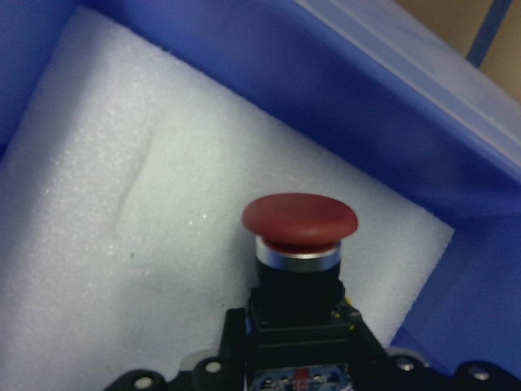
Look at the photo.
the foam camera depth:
12.9 centimeters.
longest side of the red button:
3.9 centimeters.
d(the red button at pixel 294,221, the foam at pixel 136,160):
5.8 centimeters.
